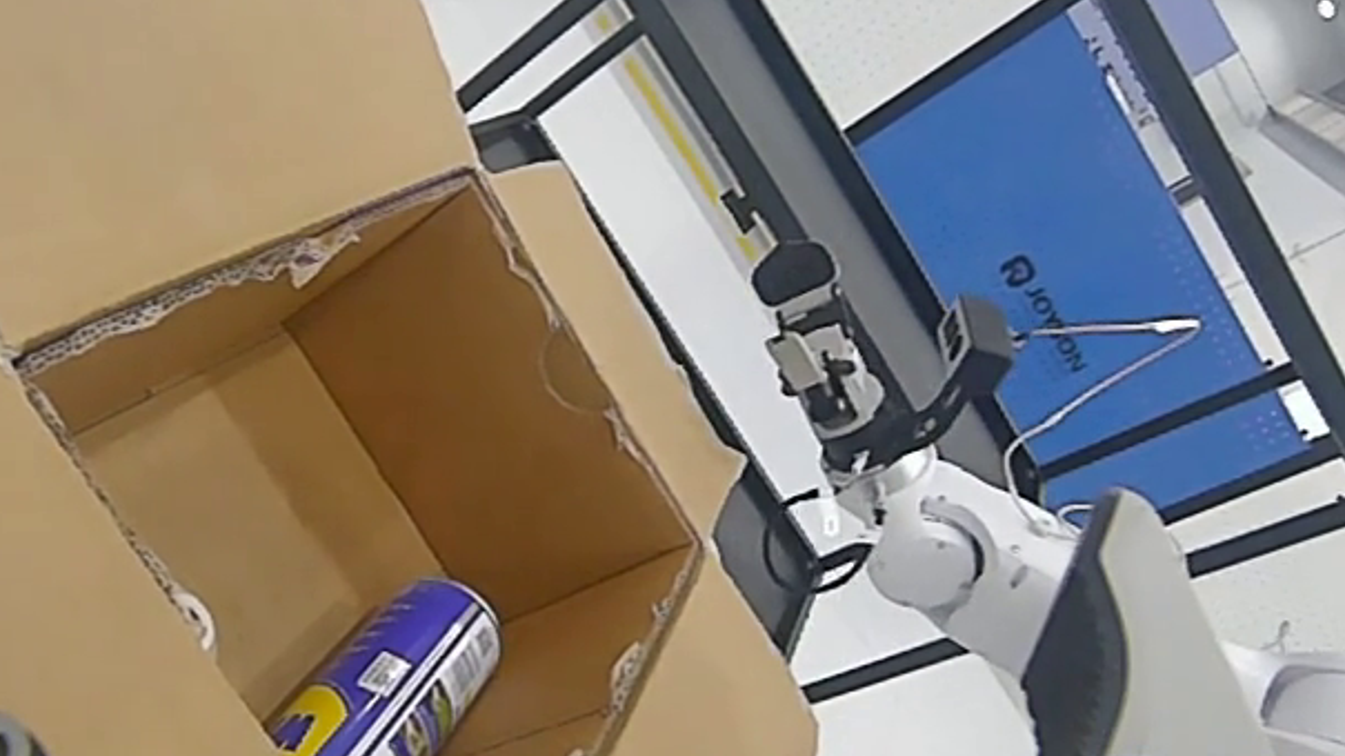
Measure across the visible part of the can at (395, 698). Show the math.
Actual size ≈ 6.3 cm
Opposite edges: (342, 648), (444, 744)
Apparent size = sqrt((444 - 342)^2 + (744 - 648)^2) = 140 px
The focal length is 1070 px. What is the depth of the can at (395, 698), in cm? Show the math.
Distance = focal length * actual size / apparent size = 1070 * 6.3 / 140 = 48.1 cm
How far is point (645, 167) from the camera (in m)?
2.942
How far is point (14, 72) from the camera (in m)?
0.295
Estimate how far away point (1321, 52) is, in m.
5.345
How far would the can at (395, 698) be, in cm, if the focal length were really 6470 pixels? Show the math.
Distance = focal length * actual size / apparent size = 6470 * 6.3 / 140 = 291.1 cm
